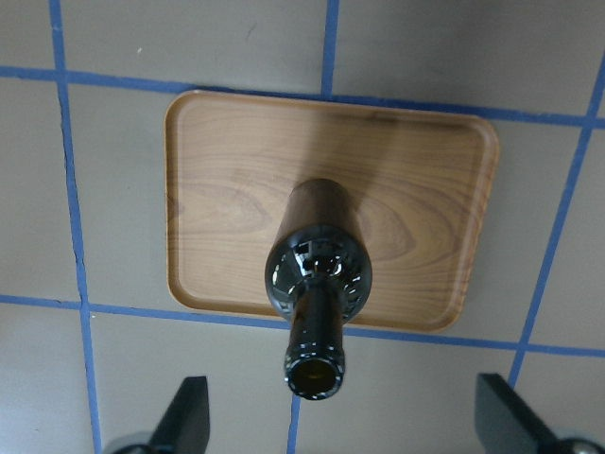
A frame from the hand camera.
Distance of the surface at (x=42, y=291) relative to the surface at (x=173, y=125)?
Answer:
0.243 m
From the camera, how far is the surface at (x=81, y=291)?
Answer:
0.478 m
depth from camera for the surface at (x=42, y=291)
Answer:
0.479 m
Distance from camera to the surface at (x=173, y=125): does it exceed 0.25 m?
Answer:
Yes
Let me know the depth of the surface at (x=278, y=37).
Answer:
0.387 m
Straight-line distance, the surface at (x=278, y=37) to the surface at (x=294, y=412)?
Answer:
0.413 m
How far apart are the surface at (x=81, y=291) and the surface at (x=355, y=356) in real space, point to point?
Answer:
0.311 m
